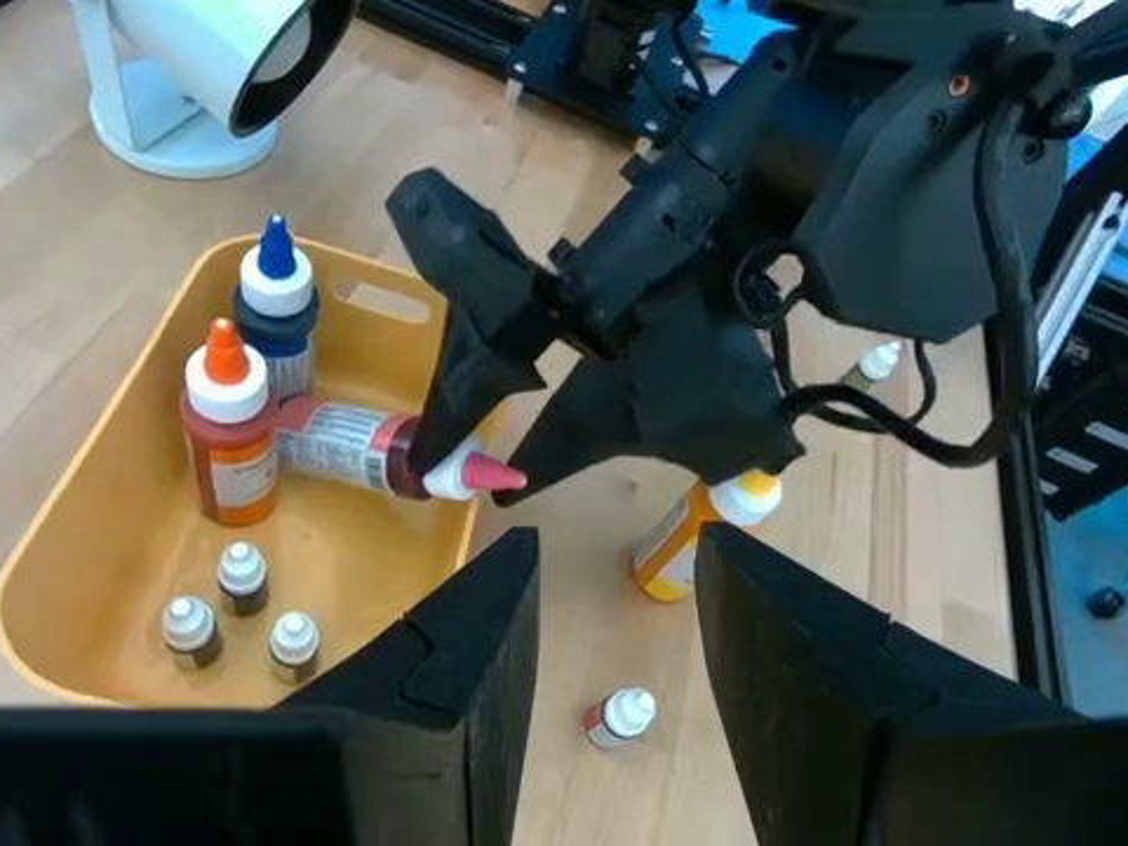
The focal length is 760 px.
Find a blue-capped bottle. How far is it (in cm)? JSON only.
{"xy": [273, 294], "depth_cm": 28.3}
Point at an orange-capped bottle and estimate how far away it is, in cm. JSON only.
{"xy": [226, 414], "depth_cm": 27.3}
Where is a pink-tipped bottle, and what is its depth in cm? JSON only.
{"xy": [341, 442], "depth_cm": 31.8}
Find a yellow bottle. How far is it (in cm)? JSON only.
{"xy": [739, 501], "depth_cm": 30.9}
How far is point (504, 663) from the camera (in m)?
0.072
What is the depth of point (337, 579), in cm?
33.7
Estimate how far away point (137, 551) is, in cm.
30.2
